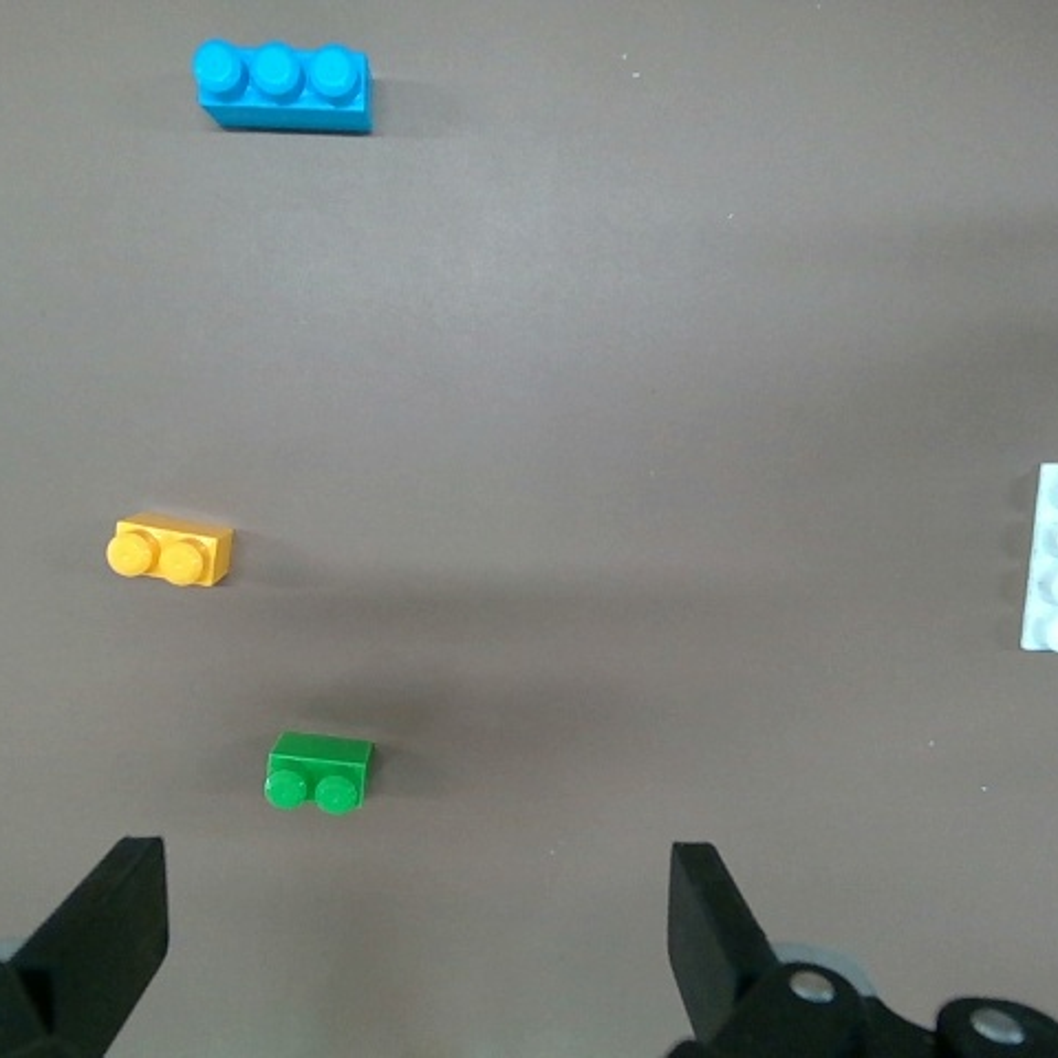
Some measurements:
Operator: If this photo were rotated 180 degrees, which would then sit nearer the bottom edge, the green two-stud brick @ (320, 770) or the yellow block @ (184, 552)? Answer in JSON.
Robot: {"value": "the yellow block"}
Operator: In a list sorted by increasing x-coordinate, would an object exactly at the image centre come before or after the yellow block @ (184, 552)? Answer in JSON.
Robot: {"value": "after"}
